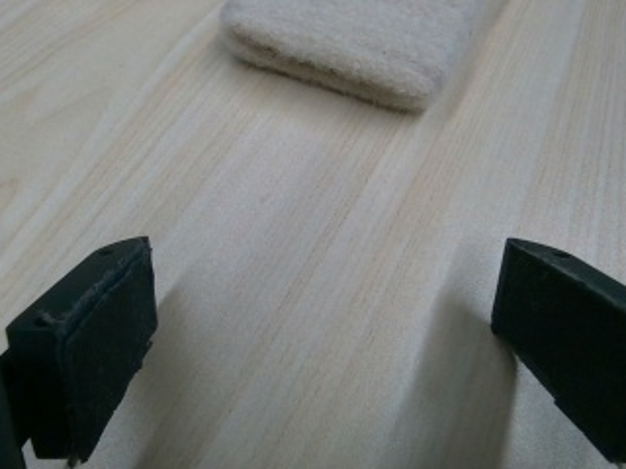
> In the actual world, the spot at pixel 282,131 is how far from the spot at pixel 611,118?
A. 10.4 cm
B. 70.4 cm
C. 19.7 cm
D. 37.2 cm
A
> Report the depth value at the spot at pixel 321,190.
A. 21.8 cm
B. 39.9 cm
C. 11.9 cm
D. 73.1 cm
C
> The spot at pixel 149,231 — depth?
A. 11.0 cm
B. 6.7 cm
A
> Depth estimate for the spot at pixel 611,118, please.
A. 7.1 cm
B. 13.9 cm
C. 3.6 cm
B
